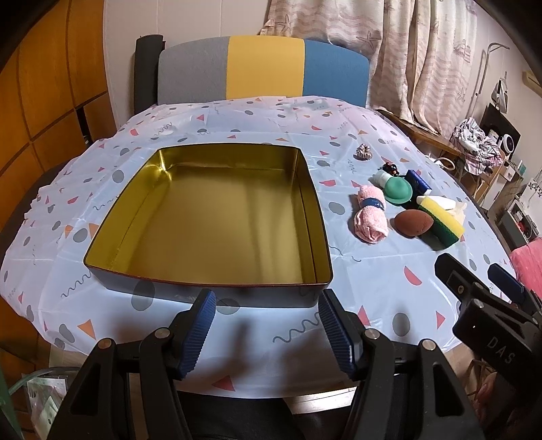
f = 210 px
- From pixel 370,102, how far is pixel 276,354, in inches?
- ~58.4 inches.
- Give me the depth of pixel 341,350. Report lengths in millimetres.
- ~75 millimetres.
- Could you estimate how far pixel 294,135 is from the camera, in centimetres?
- ~52.7 centimetres.
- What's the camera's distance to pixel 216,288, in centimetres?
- ~17.8 centimetres.
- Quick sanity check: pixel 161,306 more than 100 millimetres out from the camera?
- Yes.
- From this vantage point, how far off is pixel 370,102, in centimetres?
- ~103.8 centimetres.
